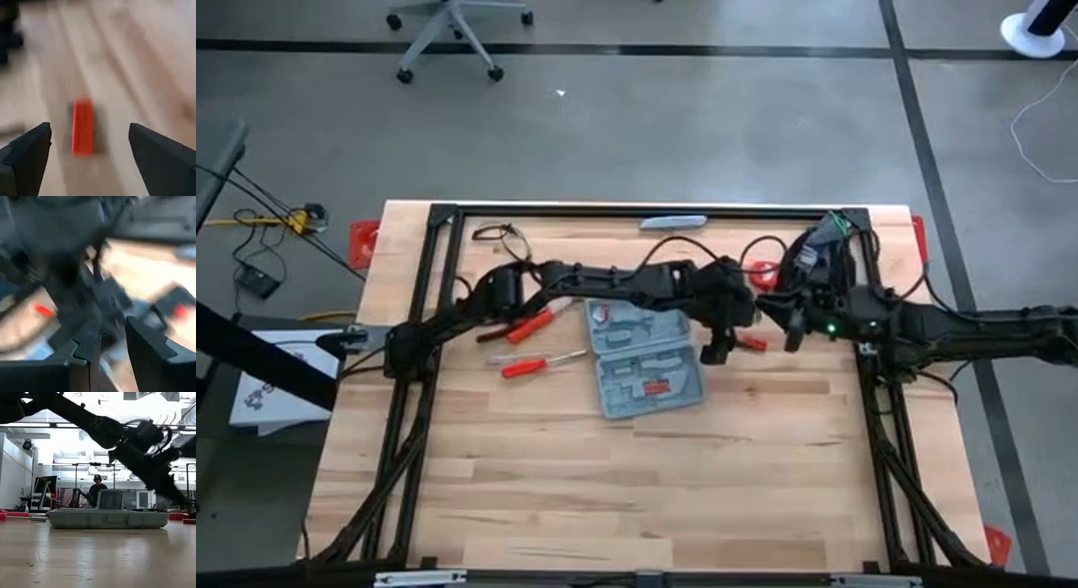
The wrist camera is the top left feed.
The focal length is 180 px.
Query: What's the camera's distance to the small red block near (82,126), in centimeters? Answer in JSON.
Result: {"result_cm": 15.8}
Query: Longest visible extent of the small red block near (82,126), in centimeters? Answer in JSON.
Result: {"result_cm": 5.4}
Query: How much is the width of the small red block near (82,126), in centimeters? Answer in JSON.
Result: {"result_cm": 1.9}
